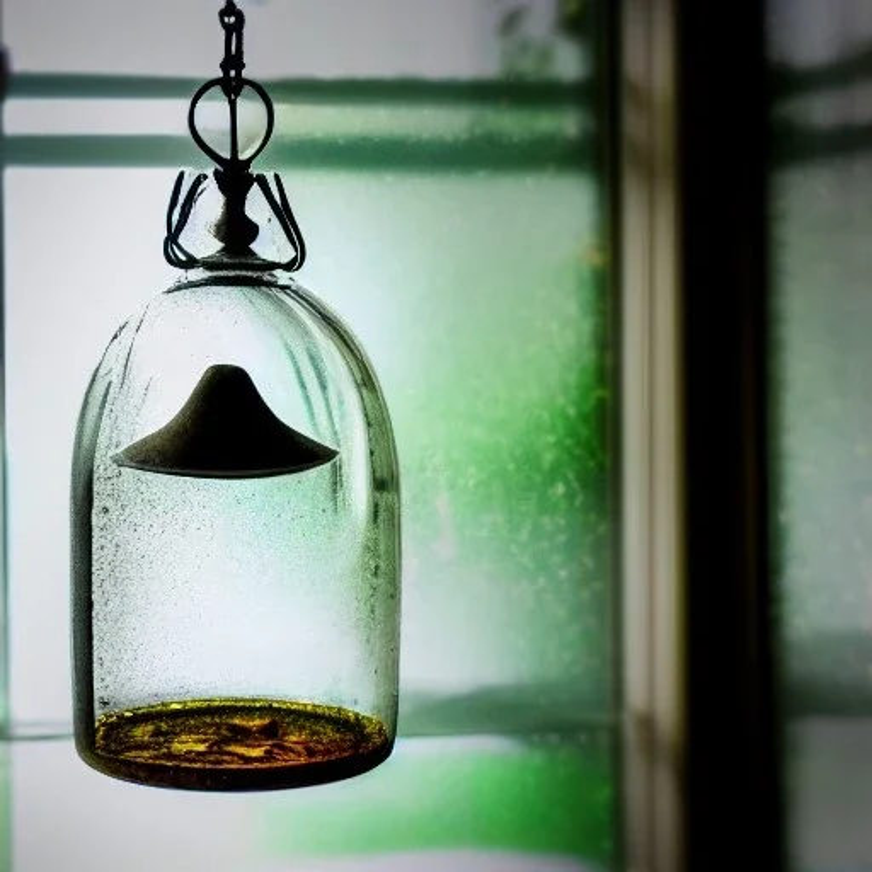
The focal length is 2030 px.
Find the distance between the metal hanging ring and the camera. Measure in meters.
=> about 0.927 m
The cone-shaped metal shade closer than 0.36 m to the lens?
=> no
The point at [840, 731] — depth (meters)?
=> about 1.341 m
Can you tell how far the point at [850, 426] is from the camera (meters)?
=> about 1.318 m
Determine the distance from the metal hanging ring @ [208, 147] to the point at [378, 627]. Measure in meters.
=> about 0.252 m
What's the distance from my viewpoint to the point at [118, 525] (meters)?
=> about 1.024 m
